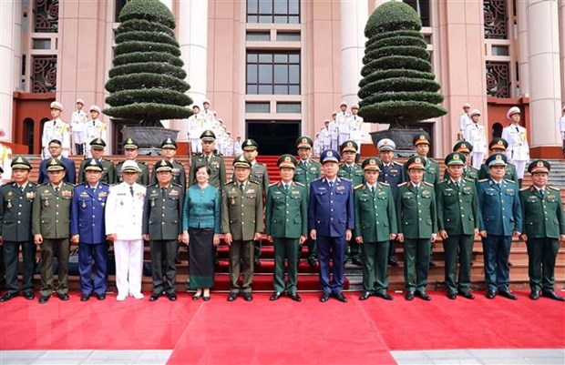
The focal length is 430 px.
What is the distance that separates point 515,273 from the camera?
6.38 metres

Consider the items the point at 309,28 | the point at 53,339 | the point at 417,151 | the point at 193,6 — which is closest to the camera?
the point at 53,339

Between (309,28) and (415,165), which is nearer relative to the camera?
(415,165)

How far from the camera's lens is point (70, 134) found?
37.2ft

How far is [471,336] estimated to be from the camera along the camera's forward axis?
4250mm

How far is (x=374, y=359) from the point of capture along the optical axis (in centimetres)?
369

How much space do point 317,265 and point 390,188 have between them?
155cm

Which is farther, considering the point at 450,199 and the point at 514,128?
the point at 514,128

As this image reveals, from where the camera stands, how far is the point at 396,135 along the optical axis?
10.1 metres

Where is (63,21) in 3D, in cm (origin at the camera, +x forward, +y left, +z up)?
(1859, 939, 691)

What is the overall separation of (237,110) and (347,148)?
44.6 feet

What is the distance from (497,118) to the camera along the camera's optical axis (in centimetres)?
1981

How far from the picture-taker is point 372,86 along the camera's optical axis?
1009 centimetres

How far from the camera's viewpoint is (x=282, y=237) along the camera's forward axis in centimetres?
564

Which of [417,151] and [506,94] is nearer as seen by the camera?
[417,151]

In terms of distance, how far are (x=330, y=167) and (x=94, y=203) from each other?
3192 mm

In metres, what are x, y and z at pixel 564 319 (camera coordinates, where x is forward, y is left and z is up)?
(4.80, -3.12, -1.52)

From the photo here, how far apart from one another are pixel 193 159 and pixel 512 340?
497 cm

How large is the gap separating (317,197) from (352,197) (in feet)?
1.51

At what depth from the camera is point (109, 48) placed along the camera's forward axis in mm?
19141

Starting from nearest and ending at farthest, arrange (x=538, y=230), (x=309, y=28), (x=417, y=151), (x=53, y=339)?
1. (x=53, y=339)
2. (x=538, y=230)
3. (x=417, y=151)
4. (x=309, y=28)

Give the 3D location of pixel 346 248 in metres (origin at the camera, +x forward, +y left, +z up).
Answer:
(6.28, -0.93, -0.95)

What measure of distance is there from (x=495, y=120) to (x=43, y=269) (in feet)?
63.9
